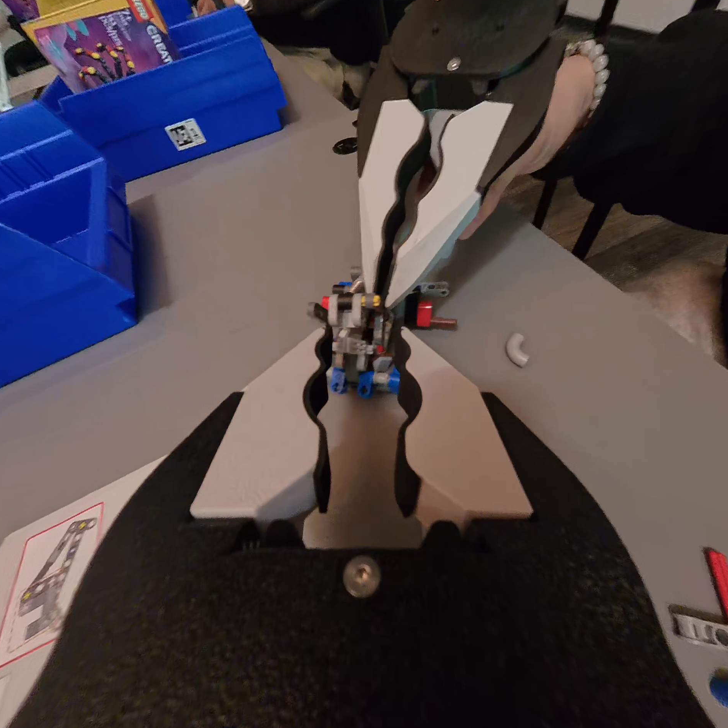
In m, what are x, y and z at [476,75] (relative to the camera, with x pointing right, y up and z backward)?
(0.051, 0.131, -0.140)

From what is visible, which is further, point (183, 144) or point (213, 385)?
point (183, 144)

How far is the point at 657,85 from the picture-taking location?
0.602 ft

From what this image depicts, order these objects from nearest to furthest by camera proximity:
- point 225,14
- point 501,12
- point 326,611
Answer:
point 326,611 → point 501,12 → point 225,14

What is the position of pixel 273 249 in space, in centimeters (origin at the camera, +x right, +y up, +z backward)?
(-8.1, 10.2, -27.5)

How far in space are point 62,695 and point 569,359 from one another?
214 millimetres

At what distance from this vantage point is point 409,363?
0.11 m

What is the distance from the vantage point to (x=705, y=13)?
18.7 cm

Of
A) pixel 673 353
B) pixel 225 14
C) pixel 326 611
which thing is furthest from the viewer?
pixel 225 14

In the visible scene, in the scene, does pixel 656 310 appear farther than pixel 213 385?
Yes

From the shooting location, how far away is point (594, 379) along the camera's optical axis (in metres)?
0.17

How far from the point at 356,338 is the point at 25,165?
386 mm

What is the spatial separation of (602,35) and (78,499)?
39.65 inches

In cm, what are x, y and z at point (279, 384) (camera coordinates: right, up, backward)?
(-2.7, -0.7, -9.9)

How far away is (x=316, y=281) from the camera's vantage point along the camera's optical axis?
24.5 centimetres

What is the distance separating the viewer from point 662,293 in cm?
25.5

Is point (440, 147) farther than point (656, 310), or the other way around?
point (656, 310)

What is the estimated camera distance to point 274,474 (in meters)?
0.07

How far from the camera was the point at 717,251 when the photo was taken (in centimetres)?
106.9

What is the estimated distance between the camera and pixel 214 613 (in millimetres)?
46

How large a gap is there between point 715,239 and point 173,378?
1707 millimetres

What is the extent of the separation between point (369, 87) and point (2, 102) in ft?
3.35

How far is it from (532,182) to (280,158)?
1.49 m
